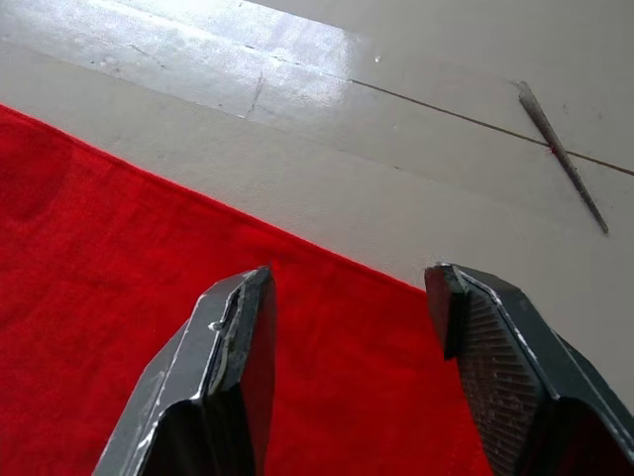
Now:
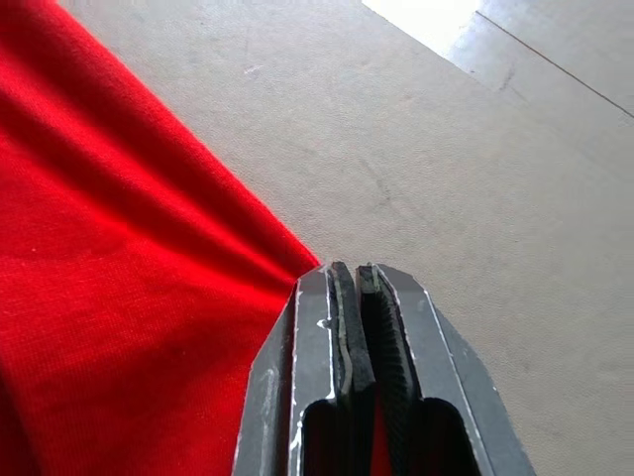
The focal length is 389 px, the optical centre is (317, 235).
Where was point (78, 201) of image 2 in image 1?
out of view
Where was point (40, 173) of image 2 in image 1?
out of view
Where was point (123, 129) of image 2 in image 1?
out of view
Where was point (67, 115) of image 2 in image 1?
out of view
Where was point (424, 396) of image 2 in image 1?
on the gripper
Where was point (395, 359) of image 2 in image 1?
on the gripper
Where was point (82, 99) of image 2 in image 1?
out of view
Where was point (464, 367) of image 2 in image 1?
on the gripper
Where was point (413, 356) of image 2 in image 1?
on the gripper
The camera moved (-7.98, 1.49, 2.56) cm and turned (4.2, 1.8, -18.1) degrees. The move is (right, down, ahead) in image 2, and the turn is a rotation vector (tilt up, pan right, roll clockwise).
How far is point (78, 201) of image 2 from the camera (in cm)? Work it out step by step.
In image 1: out of view, so can't triangulate
Depth ≈ 10.3 cm
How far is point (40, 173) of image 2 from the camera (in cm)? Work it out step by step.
In image 1: out of view, so can't triangulate
Depth ≈ 10.5 cm
